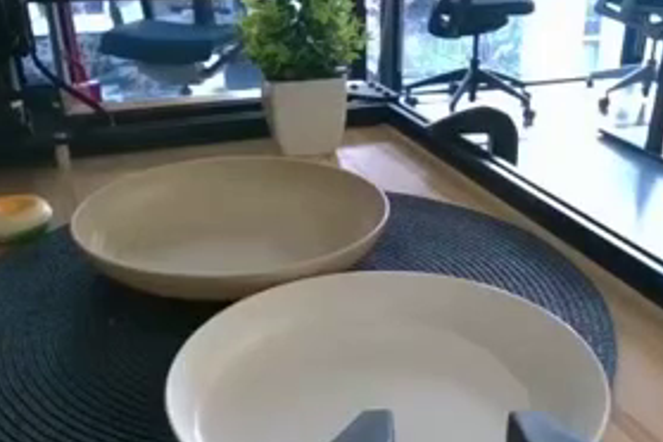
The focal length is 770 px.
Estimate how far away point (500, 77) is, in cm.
366.5
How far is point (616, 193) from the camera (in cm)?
314.2
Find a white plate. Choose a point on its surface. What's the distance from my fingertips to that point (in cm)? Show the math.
Where the fingertips would meet: at (465, 439), depth ≈ 10.9 cm
White plate: at (215, 226), depth ≈ 52.7 cm
Forward = object depth − fingertip depth = 52.7 − 10.9 = 41.8 cm
Right of the fingertips ≈ -13.0 cm
Down from the fingertips ≈ -7.4 cm
Straight-line distance = √(forward² + right² + down²) = √(41.8² + (-13.0)² + (-7.4)²) = 44.4 cm
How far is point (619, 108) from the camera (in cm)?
380.4
